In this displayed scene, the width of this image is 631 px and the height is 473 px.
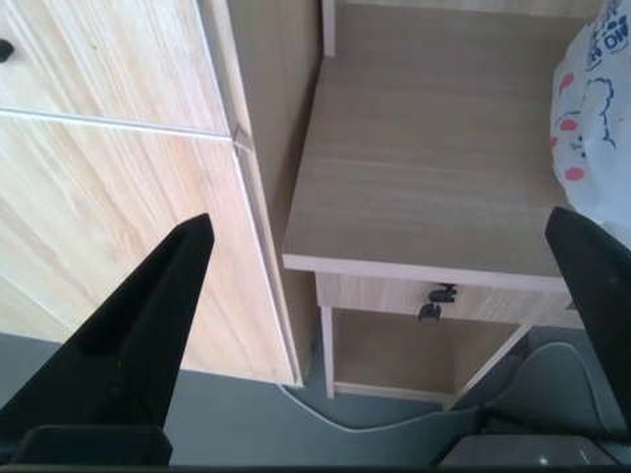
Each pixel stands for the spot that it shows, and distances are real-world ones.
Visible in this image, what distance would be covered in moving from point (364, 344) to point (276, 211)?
553 millimetres

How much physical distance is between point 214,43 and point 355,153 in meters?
0.223

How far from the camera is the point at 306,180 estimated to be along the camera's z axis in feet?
1.513

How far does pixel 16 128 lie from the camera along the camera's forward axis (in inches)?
15.24

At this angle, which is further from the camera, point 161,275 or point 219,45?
point 219,45

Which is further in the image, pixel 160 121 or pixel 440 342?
pixel 440 342

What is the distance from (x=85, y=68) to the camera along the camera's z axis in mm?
320

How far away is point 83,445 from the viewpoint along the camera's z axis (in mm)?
65

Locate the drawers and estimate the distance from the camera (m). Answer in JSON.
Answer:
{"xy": [59, 144], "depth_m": 0.394}

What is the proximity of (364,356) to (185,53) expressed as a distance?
762 millimetres

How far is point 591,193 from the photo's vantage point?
36.5 cm

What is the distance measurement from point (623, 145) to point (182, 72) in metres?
0.351

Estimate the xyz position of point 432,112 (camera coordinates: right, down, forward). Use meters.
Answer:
(0.141, -0.149, 0.520)

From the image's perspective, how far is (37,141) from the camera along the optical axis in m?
0.397

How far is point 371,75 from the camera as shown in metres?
0.560

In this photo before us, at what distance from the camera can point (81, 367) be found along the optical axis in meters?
0.080

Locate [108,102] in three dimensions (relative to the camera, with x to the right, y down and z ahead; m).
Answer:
(-0.160, -0.103, 0.345)

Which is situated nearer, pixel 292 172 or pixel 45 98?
pixel 45 98
